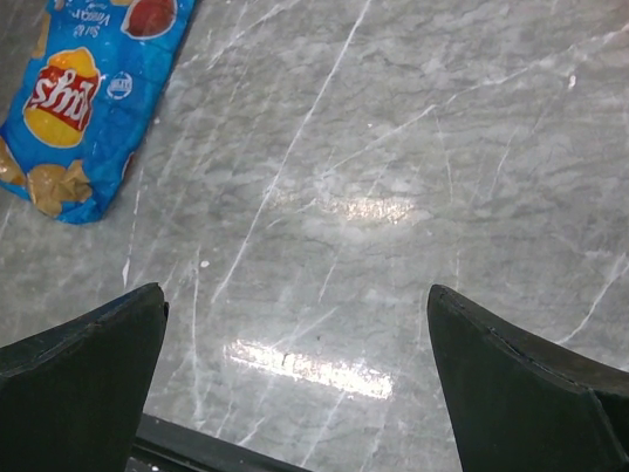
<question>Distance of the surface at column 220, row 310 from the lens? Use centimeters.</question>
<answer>Roughly 36.8 centimeters</answer>
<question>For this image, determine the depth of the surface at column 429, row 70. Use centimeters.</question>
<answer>Roughly 31.9 centimeters</answer>
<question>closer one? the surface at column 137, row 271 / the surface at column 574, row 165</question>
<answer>The surface at column 574, row 165</answer>
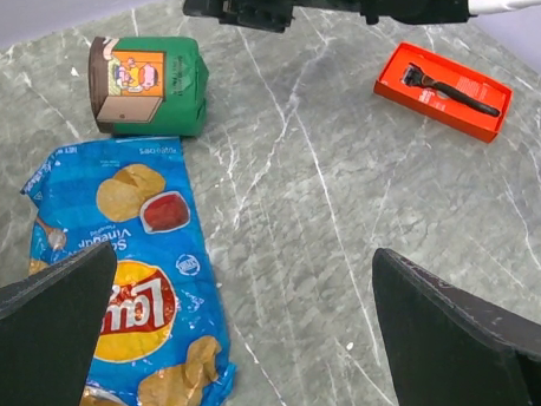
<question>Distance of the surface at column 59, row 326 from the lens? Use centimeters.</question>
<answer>Roughly 11.0 centimeters</answer>
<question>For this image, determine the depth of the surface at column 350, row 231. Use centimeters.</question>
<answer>Roughly 52.0 centimeters</answer>
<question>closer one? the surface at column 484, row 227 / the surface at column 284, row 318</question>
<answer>The surface at column 284, row 318</answer>
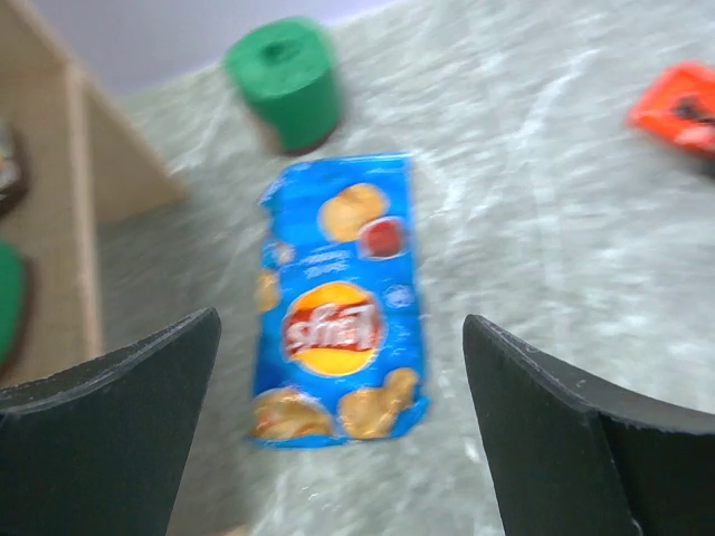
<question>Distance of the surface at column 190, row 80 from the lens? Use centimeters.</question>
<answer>Roughly 61.4 centimeters</answer>
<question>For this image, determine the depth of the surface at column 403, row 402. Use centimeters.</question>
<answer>Roughly 40.7 centimeters</answer>
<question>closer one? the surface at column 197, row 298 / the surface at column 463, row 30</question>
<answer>The surface at column 197, row 298</answer>
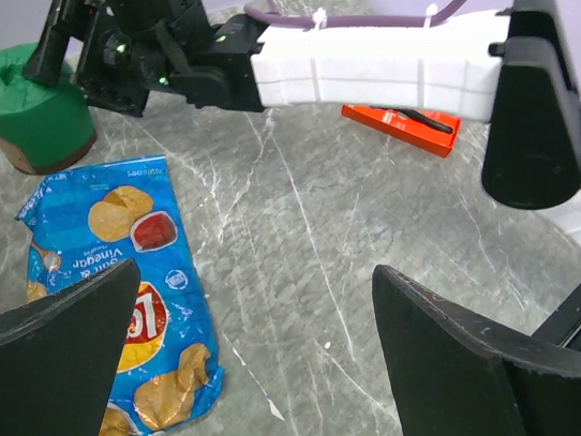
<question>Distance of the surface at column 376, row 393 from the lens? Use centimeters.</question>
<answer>Roughly 43.4 centimeters</answer>
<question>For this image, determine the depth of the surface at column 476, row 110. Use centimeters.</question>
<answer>Roughly 29.3 centimeters</answer>
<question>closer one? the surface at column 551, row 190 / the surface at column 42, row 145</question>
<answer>The surface at column 551, row 190</answer>
